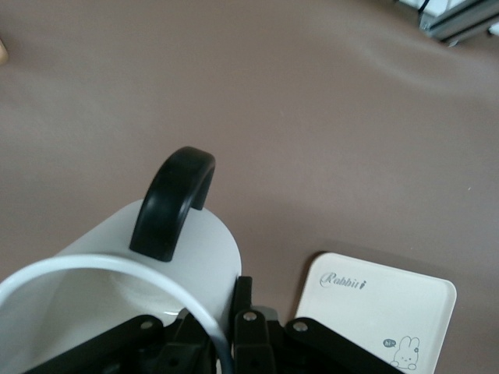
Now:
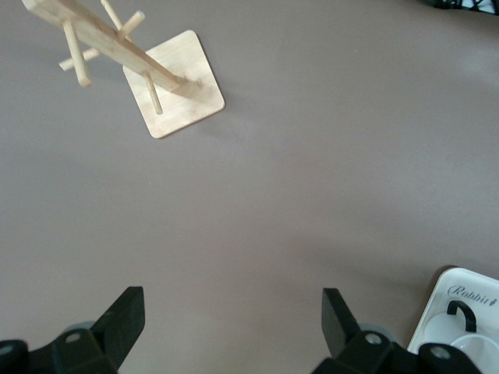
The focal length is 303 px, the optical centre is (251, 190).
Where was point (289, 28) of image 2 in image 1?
out of view
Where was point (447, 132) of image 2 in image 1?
[305, 100]
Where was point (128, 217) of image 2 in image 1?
out of view
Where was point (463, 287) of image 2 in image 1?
[334, 274]
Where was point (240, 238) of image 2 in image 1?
[52, 251]
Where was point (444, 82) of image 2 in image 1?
[297, 42]
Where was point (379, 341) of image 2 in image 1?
on the gripper
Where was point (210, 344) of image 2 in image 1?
out of view
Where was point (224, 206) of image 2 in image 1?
[21, 205]
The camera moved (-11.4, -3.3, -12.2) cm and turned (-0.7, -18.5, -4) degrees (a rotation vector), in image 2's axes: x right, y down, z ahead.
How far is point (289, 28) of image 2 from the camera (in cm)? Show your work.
Same point in image 1: out of view, so can't triangulate
Estimated depth ≈ 56.1 cm
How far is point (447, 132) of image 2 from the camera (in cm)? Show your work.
Same point in image 1: (305, 100)
Lens distortion: small
With the camera's turn undone = (305, 100) rotated by (0.7, 18.5, 4) degrees = (424, 93)
Disparity in y = 93 − 132 = -39 px
Pixels from centre = 93 − 190 = -97 px
Depth = (focal length × move down − pixels from centre × move ahead) ÷ disparity = (303 × (-3.3) − (-97) × (-12.2)) ÷ (-39) = (-999.9 − 1183.4) ÷ (-39) = -2183.3 ÷ (-39) = 56.0 cm
